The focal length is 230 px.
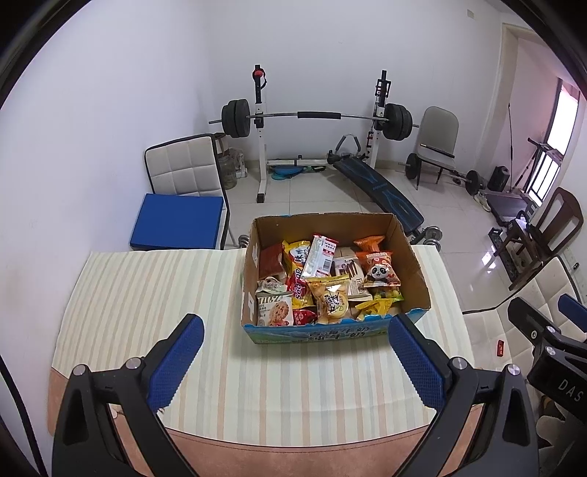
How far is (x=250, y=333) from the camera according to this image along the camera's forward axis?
358mm

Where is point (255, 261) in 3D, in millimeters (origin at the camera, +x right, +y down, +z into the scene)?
(-85, 29, 490)

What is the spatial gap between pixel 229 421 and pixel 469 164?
295.3 centimetres

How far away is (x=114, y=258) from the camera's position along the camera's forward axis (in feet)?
1.828

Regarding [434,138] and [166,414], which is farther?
[434,138]

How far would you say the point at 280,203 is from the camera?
1.804 meters

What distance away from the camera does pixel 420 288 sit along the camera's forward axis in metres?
0.378

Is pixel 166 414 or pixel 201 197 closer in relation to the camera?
pixel 166 414

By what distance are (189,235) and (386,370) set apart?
2.876 ft

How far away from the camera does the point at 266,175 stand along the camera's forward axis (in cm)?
201.7

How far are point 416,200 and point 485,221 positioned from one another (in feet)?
2.782

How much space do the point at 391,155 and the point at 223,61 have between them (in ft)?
5.917

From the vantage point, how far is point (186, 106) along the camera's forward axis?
118.3 centimetres

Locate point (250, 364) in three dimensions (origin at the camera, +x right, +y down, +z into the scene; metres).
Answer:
(-0.084, 0.222, 0.386)

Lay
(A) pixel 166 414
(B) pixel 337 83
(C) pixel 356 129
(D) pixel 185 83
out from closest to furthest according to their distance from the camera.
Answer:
(A) pixel 166 414, (D) pixel 185 83, (B) pixel 337 83, (C) pixel 356 129

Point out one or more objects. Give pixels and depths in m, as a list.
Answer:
- blue cushion (178,222): 0.916 m
- yellow biscuit bag (332,299): 0.407 m
- cookie packet (273,310): 0.417 m
- striped tablecloth (147,294): 0.483 m
- cardboard box (411,258): 0.416 m
- barbell rack (316,116): 1.459 m

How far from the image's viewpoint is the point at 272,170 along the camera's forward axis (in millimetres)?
2064

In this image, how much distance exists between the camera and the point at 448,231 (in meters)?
1.560
